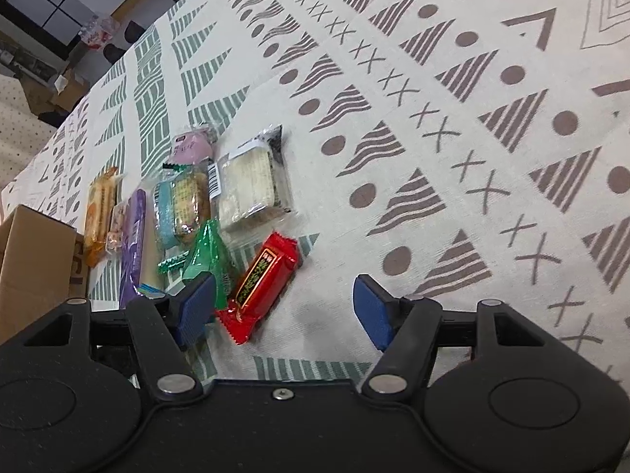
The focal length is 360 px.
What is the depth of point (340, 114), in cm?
24.9
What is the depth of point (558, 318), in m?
0.118
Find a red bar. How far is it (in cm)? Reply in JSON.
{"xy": [261, 279], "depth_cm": 20.6}
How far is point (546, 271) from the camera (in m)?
0.130
